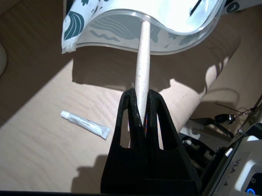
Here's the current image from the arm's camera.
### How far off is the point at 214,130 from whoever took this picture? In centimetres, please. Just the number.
82.5

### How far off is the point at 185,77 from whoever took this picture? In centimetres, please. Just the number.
29.8

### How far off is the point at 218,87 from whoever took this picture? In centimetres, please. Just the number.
113.9

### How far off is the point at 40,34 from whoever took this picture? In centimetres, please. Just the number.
29.3

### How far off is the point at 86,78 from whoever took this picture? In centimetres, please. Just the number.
27.8

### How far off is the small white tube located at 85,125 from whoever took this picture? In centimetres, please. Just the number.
24.8

